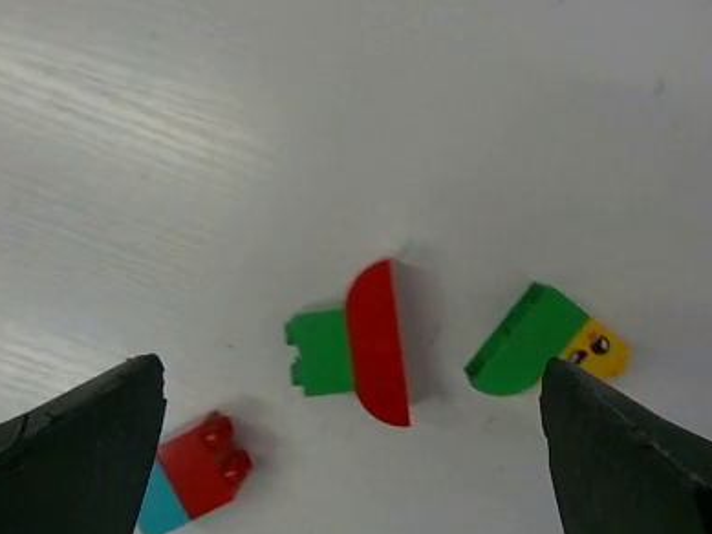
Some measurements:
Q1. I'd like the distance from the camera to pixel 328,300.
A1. 297 mm.

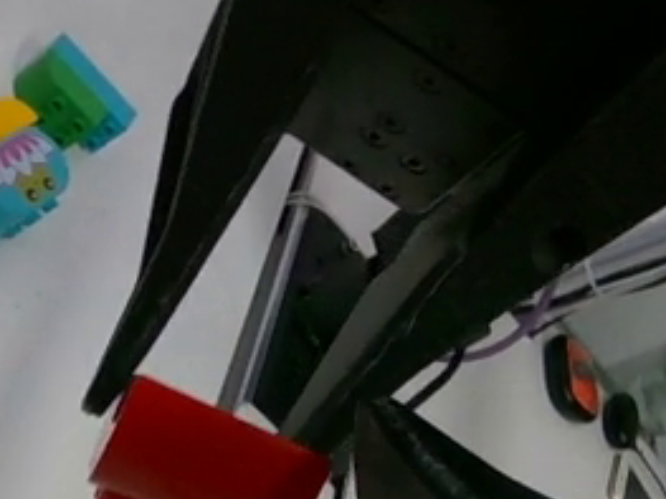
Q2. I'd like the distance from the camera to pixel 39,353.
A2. 479 mm.

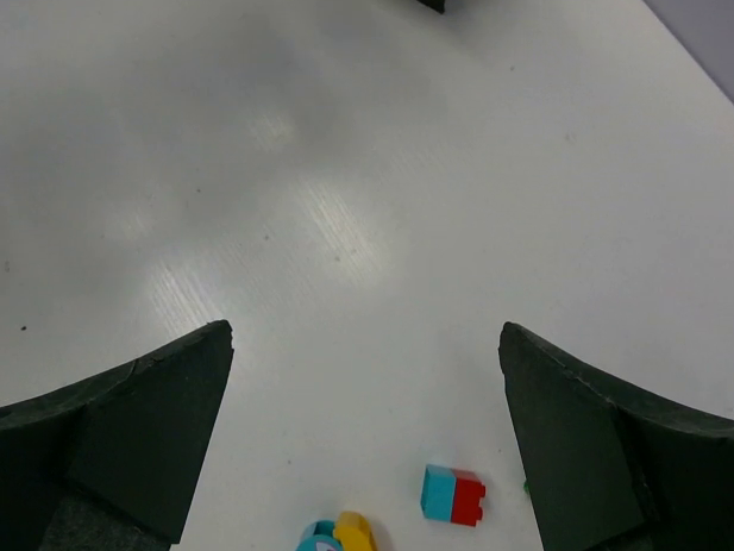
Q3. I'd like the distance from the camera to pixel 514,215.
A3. 400 mm.

